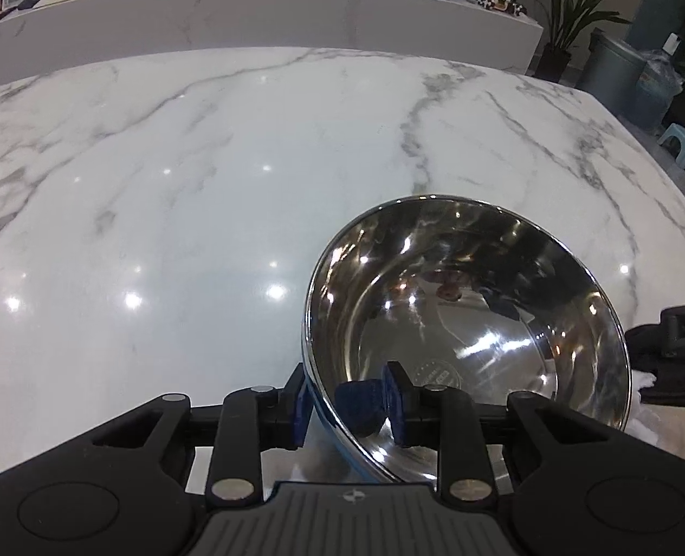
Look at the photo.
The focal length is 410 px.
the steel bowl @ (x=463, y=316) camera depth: 182 mm
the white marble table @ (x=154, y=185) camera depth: 247 mm
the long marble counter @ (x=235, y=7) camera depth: 1051 mm
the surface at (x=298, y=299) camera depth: 211 mm
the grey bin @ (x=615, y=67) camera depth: 1226 mm
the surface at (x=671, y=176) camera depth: 1385 mm
